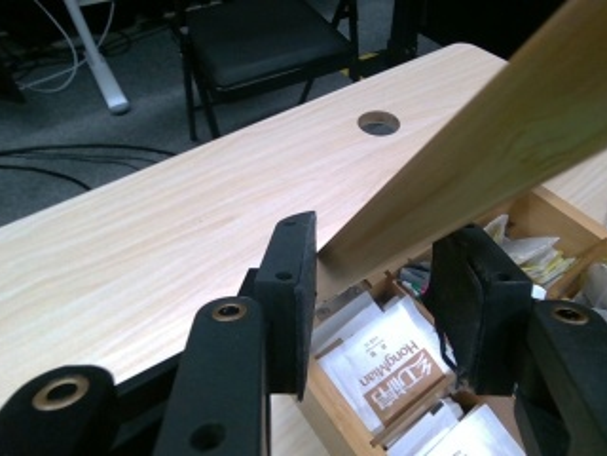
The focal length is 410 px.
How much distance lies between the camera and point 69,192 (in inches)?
52.71

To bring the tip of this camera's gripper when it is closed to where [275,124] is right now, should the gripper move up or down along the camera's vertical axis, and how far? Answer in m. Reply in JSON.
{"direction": "up", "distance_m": 0.127}

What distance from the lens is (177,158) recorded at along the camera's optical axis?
45.1cm

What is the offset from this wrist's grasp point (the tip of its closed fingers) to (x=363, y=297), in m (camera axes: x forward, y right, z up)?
(0.134, 0.016, -0.034)

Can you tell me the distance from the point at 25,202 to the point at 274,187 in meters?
1.214

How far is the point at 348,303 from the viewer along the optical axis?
244 mm

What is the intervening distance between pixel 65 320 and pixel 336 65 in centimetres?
93.0

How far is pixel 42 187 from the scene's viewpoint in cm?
136.0

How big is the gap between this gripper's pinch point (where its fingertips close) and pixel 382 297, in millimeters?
146

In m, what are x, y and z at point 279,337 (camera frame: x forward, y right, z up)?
(0.078, -0.004, -0.021)

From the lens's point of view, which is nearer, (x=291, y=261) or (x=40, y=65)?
(x=291, y=261)

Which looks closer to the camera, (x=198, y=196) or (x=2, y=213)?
(x=198, y=196)

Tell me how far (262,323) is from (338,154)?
0.388 m

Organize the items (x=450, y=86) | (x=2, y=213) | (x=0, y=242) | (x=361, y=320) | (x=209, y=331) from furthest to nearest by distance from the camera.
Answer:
(x=2, y=213) → (x=450, y=86) → (x=0, y=242) → (x=361, y=320) → (x=209, y=331)

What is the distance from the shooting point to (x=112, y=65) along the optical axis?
1850 millimetres

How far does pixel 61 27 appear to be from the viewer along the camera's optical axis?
1787mm

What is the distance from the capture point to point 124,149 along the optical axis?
1468 millimetres

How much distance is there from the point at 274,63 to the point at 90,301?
811 mm

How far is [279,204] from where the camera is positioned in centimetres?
39.9

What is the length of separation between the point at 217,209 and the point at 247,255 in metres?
0.064

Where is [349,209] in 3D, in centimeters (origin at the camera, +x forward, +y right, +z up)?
(38.9, 4.5, 1.7)

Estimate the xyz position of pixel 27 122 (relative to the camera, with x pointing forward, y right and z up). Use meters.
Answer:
(1.587, -0.998, 0.384)

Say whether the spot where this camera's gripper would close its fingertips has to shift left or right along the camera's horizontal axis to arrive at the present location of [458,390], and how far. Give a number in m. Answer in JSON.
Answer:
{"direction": "right", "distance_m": 0.069}

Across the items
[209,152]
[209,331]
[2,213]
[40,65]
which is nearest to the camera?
[209,331]

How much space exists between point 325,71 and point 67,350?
93.1cm

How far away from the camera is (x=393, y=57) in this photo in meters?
1.602

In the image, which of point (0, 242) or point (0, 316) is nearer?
point (0, 316)
